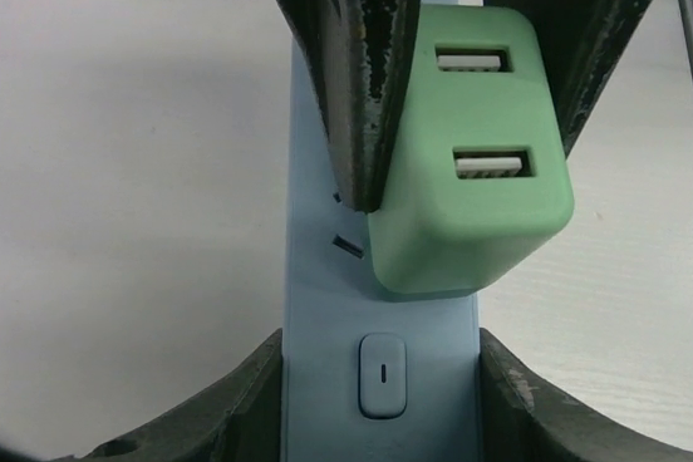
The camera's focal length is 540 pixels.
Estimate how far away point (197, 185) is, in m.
0.21
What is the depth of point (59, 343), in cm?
18.1
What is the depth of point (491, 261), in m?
0.09
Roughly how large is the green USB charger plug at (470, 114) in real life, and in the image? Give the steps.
Physical span ≈ 4.9 cm
Endpoints: (470, 6), (470, 291)
Apparent span = 291 − 6 = 285 px
